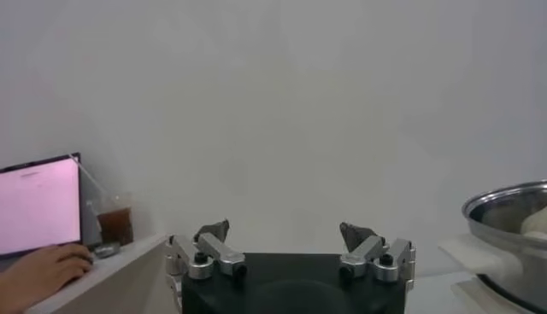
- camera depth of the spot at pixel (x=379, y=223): 65.1 cm.
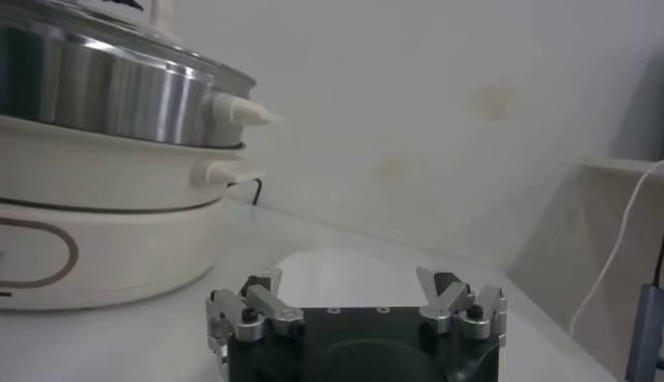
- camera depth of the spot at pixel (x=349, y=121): 68.5 cm.
